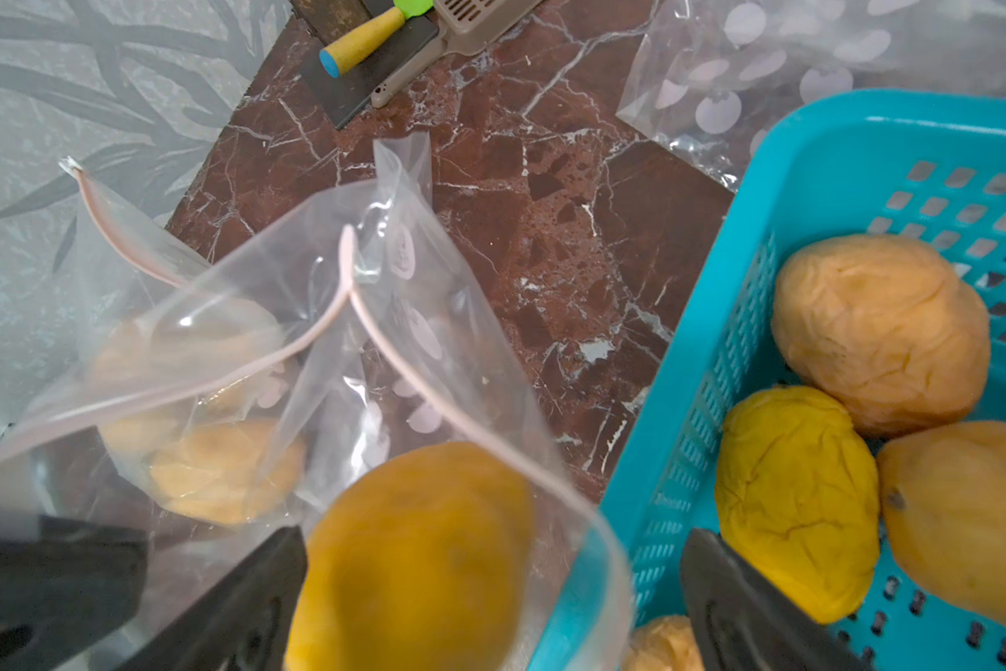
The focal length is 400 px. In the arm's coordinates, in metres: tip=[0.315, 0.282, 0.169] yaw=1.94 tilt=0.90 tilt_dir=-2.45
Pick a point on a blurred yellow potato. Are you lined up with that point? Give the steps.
Blurred yellow potato: at (420, 562)
Spot straight below the gripper: (593, 513)
Error right in the image ≈ -0.019 m
Error up in the image ≈ -0.004 m
Image right, in the arm's axes = (cos(yaw), sin(yaw)) = (cos(1.94), sin(1.94)) = (-0.361, 0.933)
Image up, in the arm's axes = (-sin(yaw), cos(yaw)) = (-0.933, -0.361)
Move = error right × image right + error up × image up = -0.019 × (-0.361, 0.933) + (-0.004) × (-0.933, -0.361) = (0.011, -0.016) m
New position = tip + move = (0.315, 0.282) + (0.011, -0.016) = (0.326, 0.266) m
Length of the move = √(0.011² + (-0.016)²) = 0.019 m
Lined up (within 0.02 m)? 0.019 < 0.02, so yes
